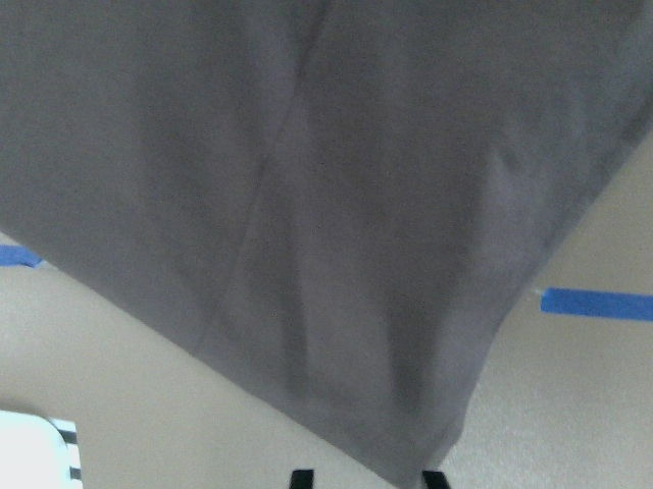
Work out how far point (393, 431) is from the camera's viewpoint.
19.9 centimetres
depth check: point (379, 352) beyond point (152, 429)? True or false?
False
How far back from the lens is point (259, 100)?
18.5 centimetres
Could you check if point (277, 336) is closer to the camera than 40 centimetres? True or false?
True
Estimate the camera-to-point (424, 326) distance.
18.7 centimetres
